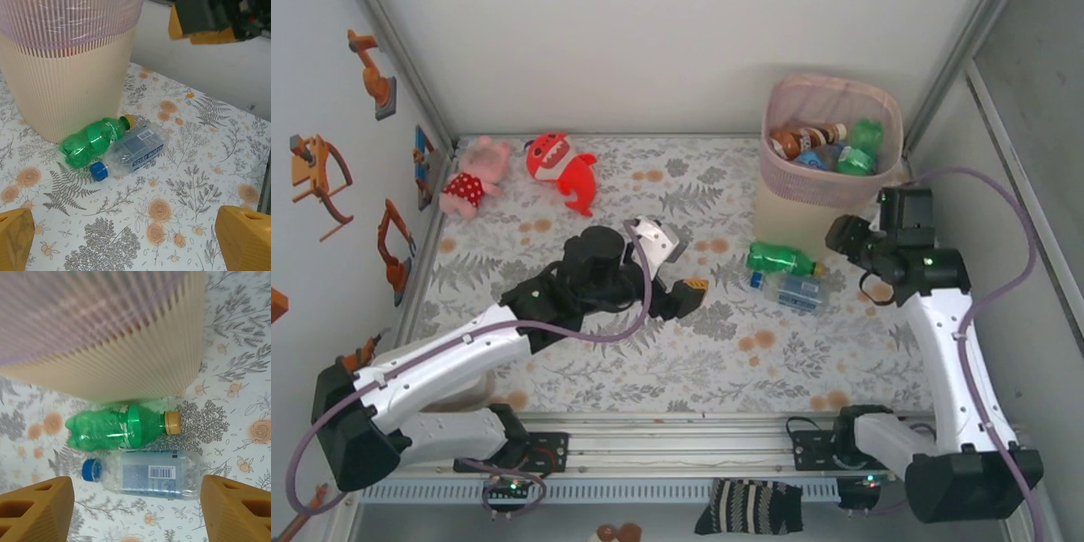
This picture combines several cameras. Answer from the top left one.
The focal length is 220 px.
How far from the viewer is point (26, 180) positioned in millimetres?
379

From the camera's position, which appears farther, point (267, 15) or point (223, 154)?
point (223, 154)

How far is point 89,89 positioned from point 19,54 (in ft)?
0.397

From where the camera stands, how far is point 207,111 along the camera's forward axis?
0.590 meters

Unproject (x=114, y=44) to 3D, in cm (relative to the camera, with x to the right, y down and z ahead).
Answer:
(-3.4, -14.4, 35.0)

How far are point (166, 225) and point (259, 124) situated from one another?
1.249 feet

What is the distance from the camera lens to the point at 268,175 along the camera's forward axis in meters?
0.481

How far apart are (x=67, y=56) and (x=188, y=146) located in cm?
31.5

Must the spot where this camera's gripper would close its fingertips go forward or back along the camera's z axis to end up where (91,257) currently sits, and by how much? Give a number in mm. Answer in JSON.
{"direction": "forward", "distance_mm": 224}

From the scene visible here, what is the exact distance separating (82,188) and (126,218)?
9.3 centimetres

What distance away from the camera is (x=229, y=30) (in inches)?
11.60

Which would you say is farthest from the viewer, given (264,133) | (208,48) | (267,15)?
(208,48)

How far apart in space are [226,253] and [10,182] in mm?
381

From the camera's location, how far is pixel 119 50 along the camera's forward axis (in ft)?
1.216

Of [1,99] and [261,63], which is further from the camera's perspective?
[261,63]

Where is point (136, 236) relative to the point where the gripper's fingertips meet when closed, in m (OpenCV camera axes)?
(0.006, 0.124, 0.255)

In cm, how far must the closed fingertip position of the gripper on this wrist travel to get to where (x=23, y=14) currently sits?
26.1

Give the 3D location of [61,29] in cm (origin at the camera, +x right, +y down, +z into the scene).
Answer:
(-9.1, -13.0, 26.6)

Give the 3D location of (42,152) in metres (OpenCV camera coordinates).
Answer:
(-0.182, 0.033, 0.423)

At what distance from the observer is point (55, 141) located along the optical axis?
434 millimetres

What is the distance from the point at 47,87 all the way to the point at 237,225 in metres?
0.319

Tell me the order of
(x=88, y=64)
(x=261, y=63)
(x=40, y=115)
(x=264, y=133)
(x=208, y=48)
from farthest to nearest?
(x=208, y=48) > (x=261, y=63) > (x=264, y=133) > (x=40, y=115) > (x=88, y=64)

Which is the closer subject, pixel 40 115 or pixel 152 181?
pixel 40 115

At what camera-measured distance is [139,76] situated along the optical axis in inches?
25.51

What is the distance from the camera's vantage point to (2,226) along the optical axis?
7.1cm

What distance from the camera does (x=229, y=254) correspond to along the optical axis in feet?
0.283

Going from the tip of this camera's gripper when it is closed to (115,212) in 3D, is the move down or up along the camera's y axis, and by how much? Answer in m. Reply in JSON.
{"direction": "down", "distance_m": 0.094}
